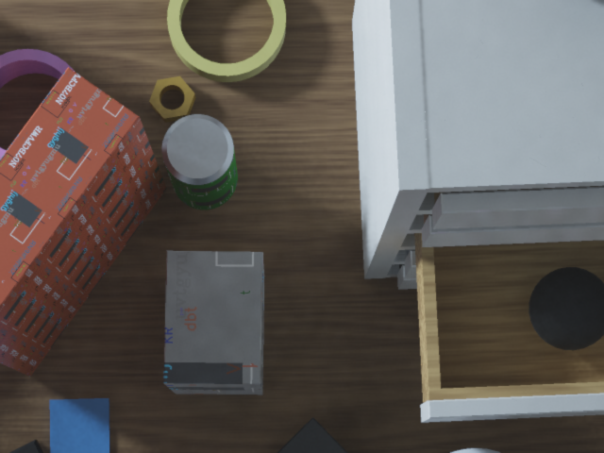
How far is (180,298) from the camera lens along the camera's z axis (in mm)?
1352

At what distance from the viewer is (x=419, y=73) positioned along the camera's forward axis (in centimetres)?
106.9

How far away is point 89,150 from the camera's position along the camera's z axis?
1220 millimetres

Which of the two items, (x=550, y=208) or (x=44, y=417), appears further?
(x=44, y=417)

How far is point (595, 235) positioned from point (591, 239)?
0.060 ft

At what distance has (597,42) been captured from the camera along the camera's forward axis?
1.073 meters

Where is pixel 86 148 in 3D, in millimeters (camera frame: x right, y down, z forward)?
(-140, -50, 1220)

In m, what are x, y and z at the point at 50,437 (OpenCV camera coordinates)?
(-0.198, 0.166, 1.482)

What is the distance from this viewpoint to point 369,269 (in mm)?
1442

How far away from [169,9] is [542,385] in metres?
0.466

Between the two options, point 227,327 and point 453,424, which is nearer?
point 227,327

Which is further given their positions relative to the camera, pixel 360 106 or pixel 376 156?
pixel 360 106

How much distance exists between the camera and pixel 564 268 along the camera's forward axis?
4.193ft

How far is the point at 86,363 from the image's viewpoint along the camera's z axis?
149.5cm

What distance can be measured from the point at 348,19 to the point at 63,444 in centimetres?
41.2

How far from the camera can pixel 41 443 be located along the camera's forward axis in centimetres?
148.6

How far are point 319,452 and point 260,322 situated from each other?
134 millimetres
